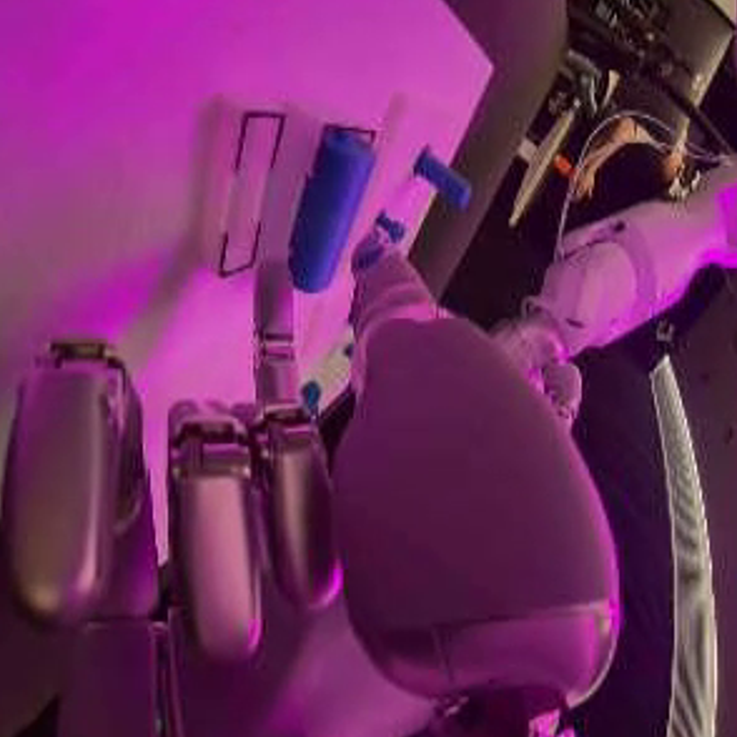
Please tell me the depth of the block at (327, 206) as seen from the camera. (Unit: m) about 0.138 m
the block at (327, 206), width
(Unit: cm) about 2.4 cm
